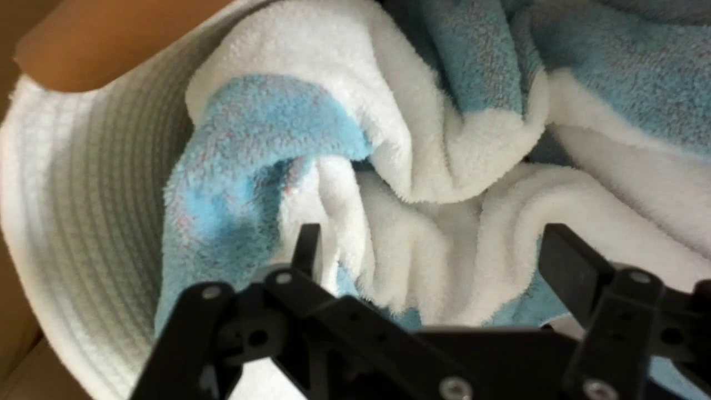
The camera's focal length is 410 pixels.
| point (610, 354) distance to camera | 0.079 meters |
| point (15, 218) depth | 0.170 meters |
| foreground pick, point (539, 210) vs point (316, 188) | point (316, 188) |
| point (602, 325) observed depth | 0.089 meters |
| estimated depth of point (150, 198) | 0.259 meters |
